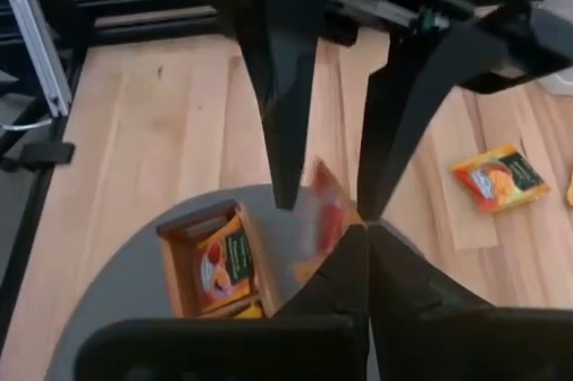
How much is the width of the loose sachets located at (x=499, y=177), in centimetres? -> 7.1cm
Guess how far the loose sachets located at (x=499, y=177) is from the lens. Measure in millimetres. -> 363mm
